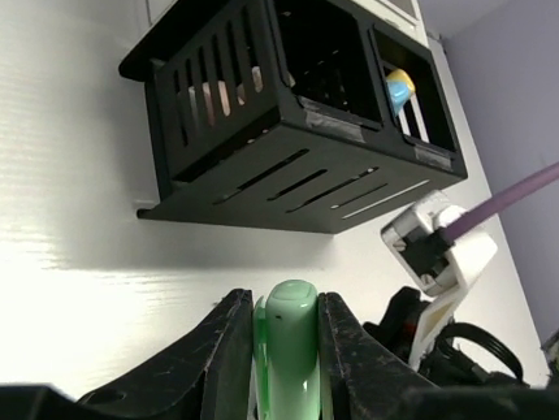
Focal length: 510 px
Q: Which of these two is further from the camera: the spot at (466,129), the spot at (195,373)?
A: The spot at (466,129).
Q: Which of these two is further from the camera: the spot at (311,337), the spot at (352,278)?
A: The spot at (352,278).
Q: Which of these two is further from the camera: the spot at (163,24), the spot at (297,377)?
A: The spot at (163,24).
